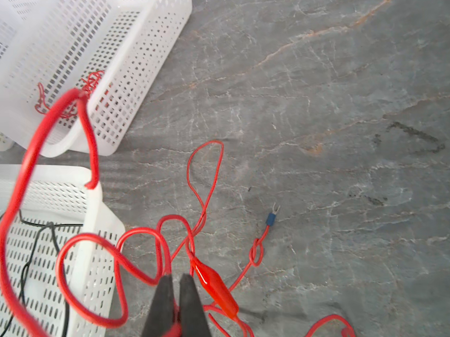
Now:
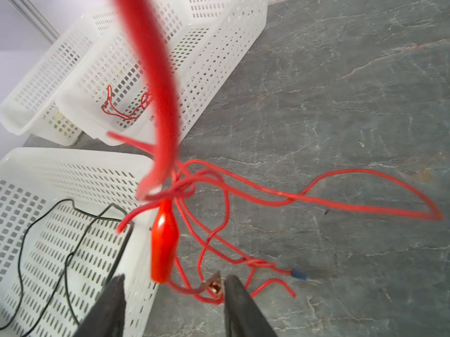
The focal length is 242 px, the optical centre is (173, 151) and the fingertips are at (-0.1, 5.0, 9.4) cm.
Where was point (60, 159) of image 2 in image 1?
out of view
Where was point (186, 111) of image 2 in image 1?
[122, 109]
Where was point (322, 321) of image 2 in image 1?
[248, 279]
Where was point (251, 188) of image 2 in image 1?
[189, 175]
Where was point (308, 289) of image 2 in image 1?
[238, 256]
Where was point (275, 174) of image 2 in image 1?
[208, 160]
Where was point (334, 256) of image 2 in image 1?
[256, 225]
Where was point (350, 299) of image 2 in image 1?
[267, 258]
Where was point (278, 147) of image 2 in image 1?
[210, 135]
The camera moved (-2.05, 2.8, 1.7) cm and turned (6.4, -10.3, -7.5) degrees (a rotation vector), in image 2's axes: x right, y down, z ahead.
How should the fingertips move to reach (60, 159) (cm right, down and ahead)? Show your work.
Same point in image 1: out of view, so can't triangulate
Depth ≈ 31.3 cm
Right of the camera ≈ -14.7 cm
Down from the camera ≈ 0.9 cm
Offset = (right, down, depth) - fingertips = (-14.7, 0.9, 31.3) - (-0.1, 5.0, 9.4) = (-14.6, -4.1, 21.9) cm
Between the fingers? no
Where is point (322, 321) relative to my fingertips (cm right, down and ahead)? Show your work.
Same point in image 1: (248, 279)
Lens distortion: small
Corrected for the turn = (248, 279) rotated by (-6.4, 10.3, 7.5) degrees = (284, 341)
Parallax in x = 284 - 322 = -38 px
Pixels from centre = 284 - 173 = 111 px
Depth = (focal length * move right - pixels from centre * move ahead) / parallax = (242 * (-2.05) - 111 * 1.7) / (-38) = (-496.1 - 188.7) / (-38) = -684.8 / (-38) = 18.0 cm
Right of the camera ≈ 11.0 cm
Down from the camera ≈ 11.9 cm
Offset = (right, down, depth) - fingertips = (11.0, 11.9, 18.0) - (-0.1, 5.0, 9.4) = (11.1, 6.9, 8.6) cm
Between the fingers? no
